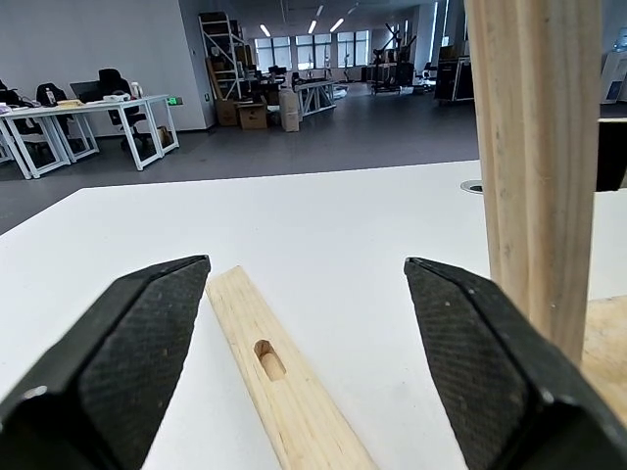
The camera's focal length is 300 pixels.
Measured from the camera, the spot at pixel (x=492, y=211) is 124 millimetres away.
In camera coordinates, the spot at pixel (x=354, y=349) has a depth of 212 millimetres.
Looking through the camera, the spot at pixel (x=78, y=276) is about 309 millimetres away.
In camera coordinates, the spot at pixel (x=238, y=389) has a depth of 189 millimetres.
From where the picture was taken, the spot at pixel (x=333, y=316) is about 241 millimetres away.
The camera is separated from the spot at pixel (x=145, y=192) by 512 millimetres.
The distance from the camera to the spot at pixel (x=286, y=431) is 144 millimetres.
